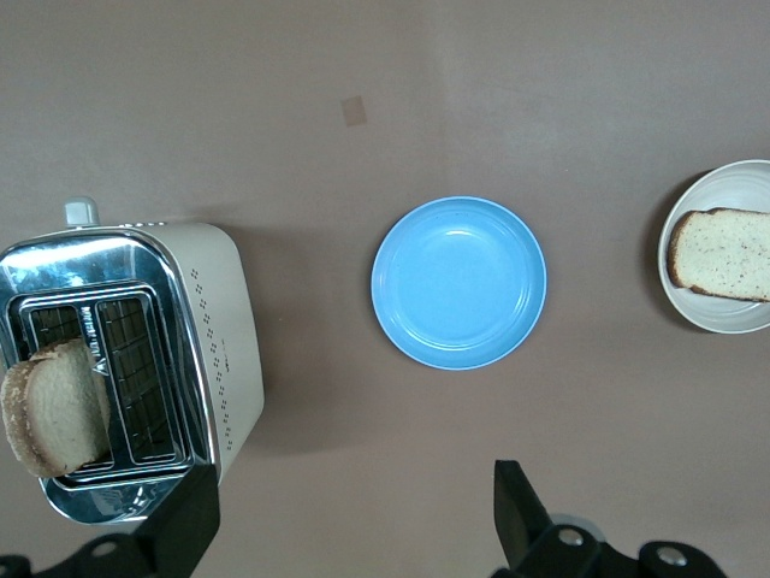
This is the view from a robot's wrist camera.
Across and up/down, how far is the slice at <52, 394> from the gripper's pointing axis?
24.5 cm left / 3.0 cm down
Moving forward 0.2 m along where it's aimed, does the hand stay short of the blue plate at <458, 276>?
yes
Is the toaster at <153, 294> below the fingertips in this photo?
no
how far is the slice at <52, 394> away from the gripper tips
30.7 cm
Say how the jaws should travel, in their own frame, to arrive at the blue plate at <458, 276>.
9.1 cm right / 4.9 cm up / 38.3 cm forward
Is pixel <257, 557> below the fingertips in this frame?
yes
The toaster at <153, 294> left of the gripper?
yes
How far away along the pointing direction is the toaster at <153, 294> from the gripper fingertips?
20.2 cm
